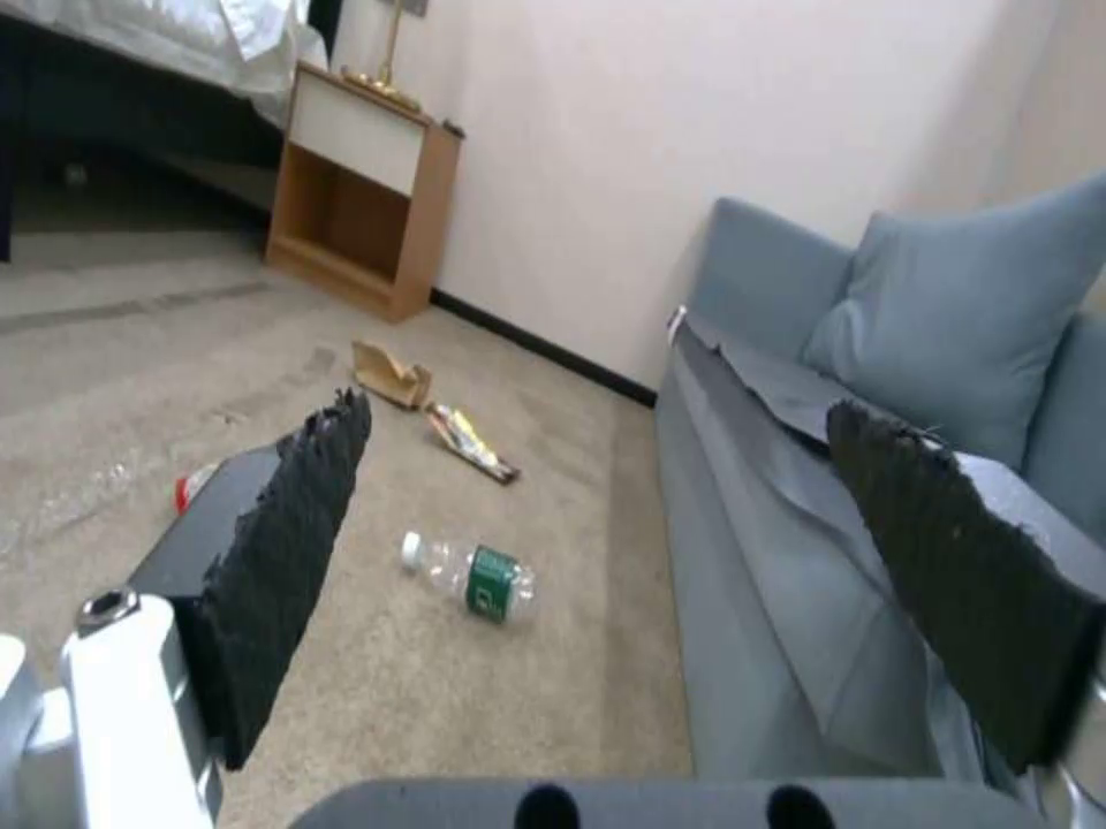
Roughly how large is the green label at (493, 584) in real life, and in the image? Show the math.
Real size ≈ 5.6 cm
Edges: (468, 579), (510, 588)
Apparent size = sqrt((510 - 468)^2 + (588 - 579)^2) = 43 px
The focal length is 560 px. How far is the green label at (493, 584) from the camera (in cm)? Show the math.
Distance from the camera = focal length * real size / apparent size = 560 * 5.6 / 43 = 72.9 cm
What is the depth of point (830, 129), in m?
1.744
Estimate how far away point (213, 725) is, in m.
0.077
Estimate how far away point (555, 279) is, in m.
1.927
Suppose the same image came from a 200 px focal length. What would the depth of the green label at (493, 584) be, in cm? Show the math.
Distance from the camera = focal length * real size / apparent size = 200 * 5.6 / 43 = 26.0 cm
